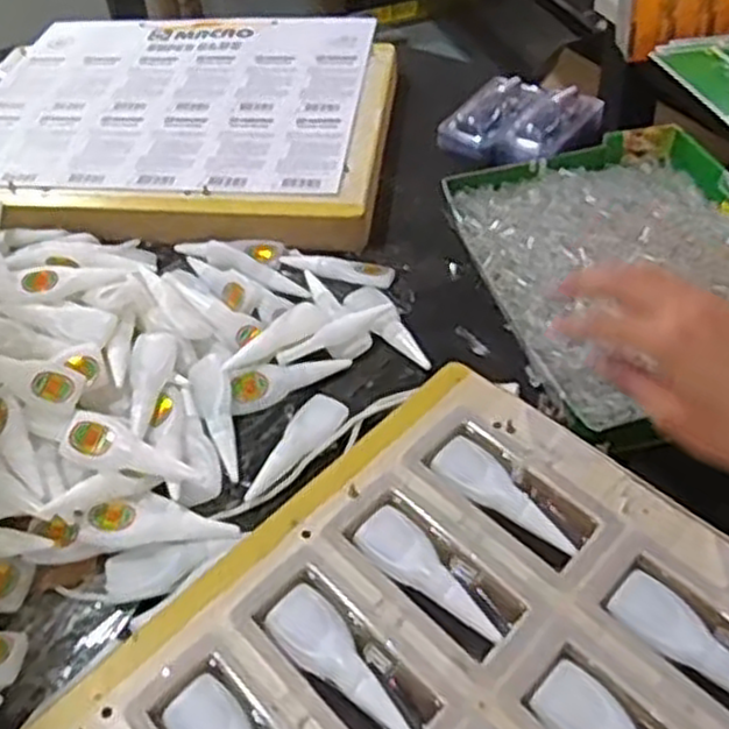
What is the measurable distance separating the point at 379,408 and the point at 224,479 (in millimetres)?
106

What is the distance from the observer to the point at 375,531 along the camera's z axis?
1.565 feet

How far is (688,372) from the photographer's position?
425 millimetres

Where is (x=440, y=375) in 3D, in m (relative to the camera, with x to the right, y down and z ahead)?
(0.046, 0.004, 0.540)

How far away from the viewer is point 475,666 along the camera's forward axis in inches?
16.90

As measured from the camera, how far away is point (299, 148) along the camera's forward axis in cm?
70.0

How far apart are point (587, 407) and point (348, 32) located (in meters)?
0.484

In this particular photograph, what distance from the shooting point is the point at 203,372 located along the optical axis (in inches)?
22.40

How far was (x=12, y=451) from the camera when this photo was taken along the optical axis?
0.501 m

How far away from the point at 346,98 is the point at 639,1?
11.87 inches

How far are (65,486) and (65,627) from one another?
73 mm

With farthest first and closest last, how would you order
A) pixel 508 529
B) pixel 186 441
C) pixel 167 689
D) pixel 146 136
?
pixel 146 136 > pixel 186 441 > pixel 508 529 > pixel 167 689

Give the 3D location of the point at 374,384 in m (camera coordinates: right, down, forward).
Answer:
(0.005, 0.010, 0.579)

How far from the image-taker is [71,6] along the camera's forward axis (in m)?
2.294

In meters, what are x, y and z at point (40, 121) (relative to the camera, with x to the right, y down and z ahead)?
(-0.304, -0.226, 0.749)

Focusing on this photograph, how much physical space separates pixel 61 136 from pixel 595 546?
55.6cm

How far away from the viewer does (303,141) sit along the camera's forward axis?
706 millimetres

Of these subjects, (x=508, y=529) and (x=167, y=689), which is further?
(x=508, y=529)

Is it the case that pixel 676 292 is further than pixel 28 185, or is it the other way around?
pixel 28 185

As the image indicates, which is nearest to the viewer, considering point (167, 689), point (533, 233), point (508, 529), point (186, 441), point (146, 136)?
point (167, 689)

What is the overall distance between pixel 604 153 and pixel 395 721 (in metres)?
0.474

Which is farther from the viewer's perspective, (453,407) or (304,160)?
(304,160)

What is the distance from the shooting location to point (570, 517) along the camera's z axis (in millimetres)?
480
